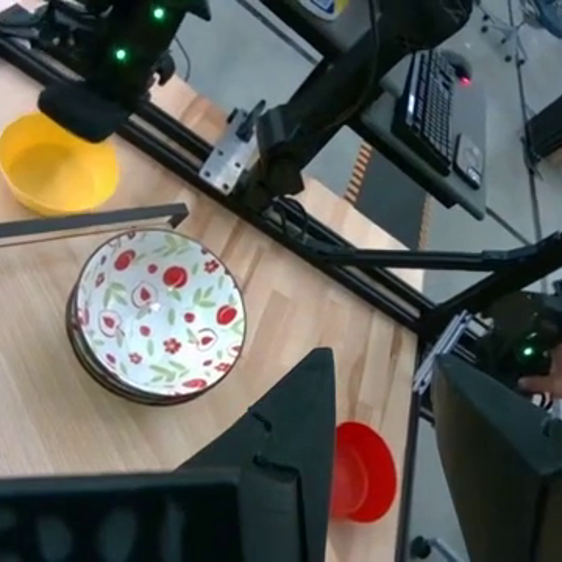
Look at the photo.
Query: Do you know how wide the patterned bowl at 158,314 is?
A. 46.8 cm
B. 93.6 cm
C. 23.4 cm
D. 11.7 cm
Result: D.
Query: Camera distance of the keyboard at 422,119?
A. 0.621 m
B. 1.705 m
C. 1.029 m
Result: C.
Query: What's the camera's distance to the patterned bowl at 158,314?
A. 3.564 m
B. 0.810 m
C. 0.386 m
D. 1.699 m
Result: C.
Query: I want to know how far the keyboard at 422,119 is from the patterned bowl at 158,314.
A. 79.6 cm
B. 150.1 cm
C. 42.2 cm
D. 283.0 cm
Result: A.
